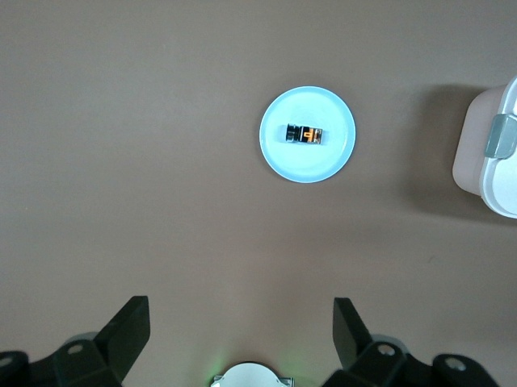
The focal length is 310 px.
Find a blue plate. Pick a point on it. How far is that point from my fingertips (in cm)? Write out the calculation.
Where the fingertips would meet: at (241, 315), depth ≈ 16.4 cm
Blue plate: at (313, 106), depth ≈ 60.9 cm
Ahead = object depth - fingertip depth = 60.9 - 16.4 = 44.5 cm
Right of the fingertips ≈ 11.1 cm
Down from the fingertips ≈ -23.8 cm
Distance = √(ahead² + right² + down²) = √(44.5² + 11.1² + (-23.8)²) = 51.7 cm
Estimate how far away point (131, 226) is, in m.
0.679
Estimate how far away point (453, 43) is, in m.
0.583
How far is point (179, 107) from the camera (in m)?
0.628
